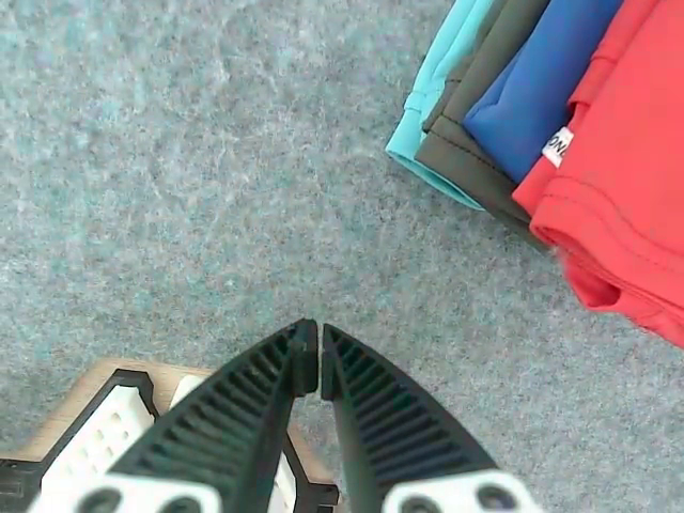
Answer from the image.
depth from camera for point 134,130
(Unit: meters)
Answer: 0.20 meters.
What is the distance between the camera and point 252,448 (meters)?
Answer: 0.09 meters.
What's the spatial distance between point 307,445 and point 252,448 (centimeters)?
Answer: 16 centimeters.
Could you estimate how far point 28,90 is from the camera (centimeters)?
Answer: 19 centimeters.
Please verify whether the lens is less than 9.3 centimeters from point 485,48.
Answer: No.
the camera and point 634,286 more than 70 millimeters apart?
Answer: Yes.
